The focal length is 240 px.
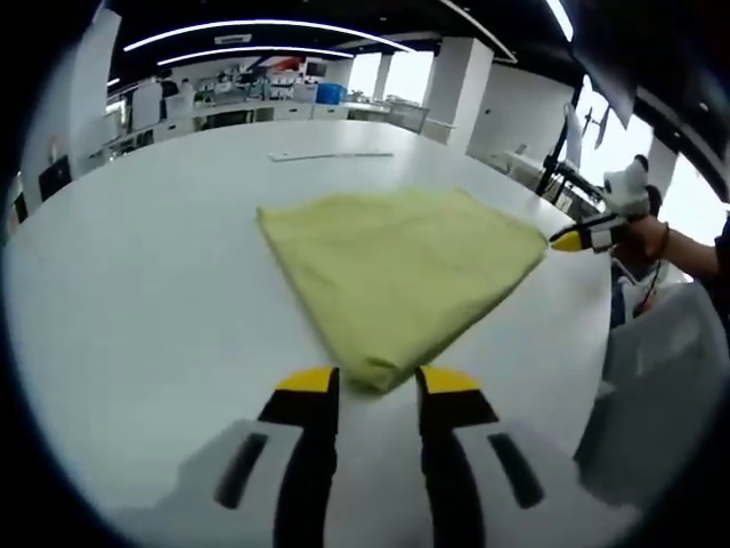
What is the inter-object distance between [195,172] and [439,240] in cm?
43.5

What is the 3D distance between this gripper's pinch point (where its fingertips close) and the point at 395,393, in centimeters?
2.9

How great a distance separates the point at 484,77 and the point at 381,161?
4.86m

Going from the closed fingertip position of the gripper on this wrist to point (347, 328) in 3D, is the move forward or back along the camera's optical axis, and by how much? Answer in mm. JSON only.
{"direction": "forward", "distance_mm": 34}

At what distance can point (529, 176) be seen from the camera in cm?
195.7

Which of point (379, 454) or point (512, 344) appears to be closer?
point (379, 454)

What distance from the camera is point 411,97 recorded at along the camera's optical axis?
15.821ft

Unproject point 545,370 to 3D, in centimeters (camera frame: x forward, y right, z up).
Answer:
(15.3, 14.5, -8.6)

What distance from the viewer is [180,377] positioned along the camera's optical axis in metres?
0.10

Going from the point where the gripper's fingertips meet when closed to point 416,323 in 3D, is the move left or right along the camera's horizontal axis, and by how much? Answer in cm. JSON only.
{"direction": "right", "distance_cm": 3.4}

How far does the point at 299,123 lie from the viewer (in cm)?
77.8

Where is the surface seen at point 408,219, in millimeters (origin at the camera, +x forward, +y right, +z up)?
(287, 41, 60)

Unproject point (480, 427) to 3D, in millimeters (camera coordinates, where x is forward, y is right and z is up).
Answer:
(64, 37, -54)

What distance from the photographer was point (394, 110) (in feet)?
8.13

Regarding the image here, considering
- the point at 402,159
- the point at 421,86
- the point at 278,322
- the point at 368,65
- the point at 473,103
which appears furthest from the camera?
the point at 368,65

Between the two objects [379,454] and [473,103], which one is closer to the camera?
[379,454]

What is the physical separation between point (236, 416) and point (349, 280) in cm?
13.0

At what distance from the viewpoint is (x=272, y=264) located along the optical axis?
7.66 inches

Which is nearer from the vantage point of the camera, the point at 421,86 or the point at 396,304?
the point at 396,304

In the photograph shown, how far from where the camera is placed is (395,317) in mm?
174

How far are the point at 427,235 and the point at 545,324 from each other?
0.16 metres

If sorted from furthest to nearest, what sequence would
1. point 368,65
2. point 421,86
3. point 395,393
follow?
1. point 368,65
2. point 421,86
3. point 395,393

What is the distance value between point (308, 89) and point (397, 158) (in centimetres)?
266.4

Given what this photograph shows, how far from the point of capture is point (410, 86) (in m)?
4.71

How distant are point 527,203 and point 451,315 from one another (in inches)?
19.97

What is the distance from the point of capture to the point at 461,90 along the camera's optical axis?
3215 millimetres

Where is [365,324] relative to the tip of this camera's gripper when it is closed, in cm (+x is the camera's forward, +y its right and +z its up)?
(3.9, -0.4, 1.2)
